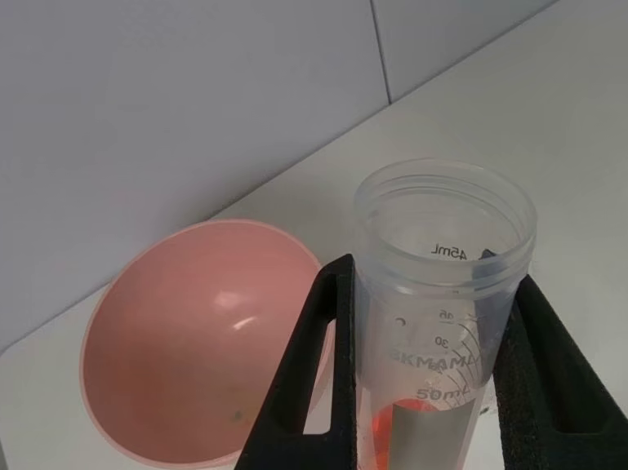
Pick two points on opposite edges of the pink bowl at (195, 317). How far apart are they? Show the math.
Real span ≈ 14.7 cm
Edge pixels: (135, 458), (236, 219)
Span in the image = √((236 − 135)² + (458 − 219)²) = 259 px
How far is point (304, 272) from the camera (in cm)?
31.9
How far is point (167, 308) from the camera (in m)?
0.349
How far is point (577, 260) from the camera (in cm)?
36.2
